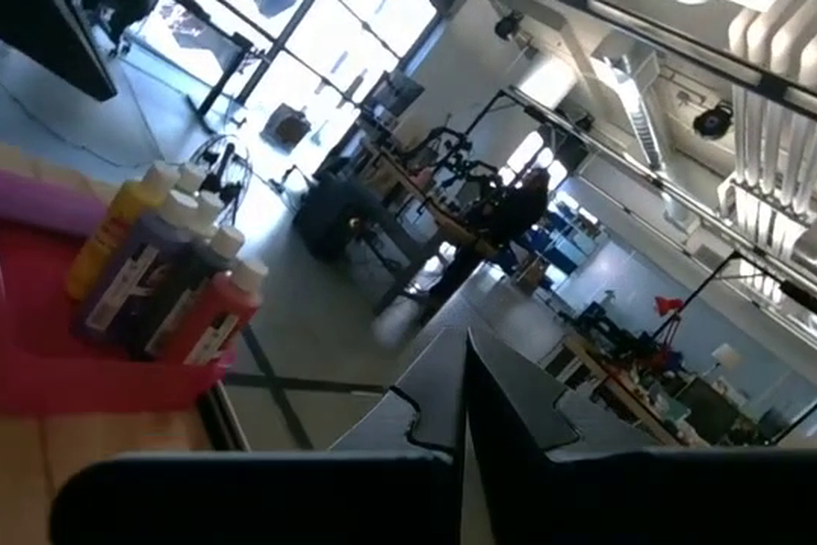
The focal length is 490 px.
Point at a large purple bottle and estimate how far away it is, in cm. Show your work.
Location: (136, 271)
Opposite edges: (92, 338), (186, 196)
Size in pixels = √((186 - 92)² + (338 - 196)²) = 170 px
Physical size ≈ 16.3 cm
Distance from the camera = focal length · physical size / size in pixels = 490 · 16.3 / 170 = 47.0 cm
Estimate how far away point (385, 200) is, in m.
3.817
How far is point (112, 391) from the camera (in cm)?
40.0
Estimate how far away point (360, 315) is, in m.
3.246
